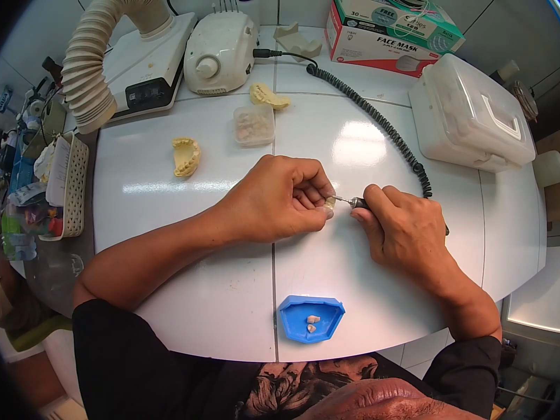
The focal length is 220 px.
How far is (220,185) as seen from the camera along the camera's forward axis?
0.910ft

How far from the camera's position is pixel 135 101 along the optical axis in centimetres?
24.1

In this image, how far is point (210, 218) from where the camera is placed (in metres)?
0.205

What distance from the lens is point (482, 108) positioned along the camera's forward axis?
0.539 feet

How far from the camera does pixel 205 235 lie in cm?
19.8

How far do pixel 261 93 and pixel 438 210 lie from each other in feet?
0.938

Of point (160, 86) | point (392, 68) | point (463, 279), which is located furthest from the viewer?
point (392, 68)

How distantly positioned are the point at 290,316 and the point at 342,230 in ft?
0.439

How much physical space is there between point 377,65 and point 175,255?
1.393ft

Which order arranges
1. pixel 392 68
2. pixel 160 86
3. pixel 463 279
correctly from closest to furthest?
1. pixel 463 279
2. pixel 160 86
3. pixel 392 68

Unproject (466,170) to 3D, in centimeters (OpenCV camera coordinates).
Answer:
(35.6, -7.4, 29.3)

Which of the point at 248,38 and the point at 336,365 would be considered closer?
the point at 248,38

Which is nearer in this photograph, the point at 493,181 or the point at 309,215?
the point at 309,215

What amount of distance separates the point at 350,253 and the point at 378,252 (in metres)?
0.042

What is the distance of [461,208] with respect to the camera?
0.300m

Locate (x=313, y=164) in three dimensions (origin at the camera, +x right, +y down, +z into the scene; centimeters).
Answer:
(3.5, -4.9, 22.6)

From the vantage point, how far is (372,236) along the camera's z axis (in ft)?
0.771

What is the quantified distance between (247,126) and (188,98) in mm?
130

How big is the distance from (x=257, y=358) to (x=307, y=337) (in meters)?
0.082

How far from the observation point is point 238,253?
268 millimetres

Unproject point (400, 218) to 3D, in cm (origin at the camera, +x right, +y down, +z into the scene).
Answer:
(12.7, 0.9, 20.2)

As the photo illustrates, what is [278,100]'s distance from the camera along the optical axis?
275 millimetres
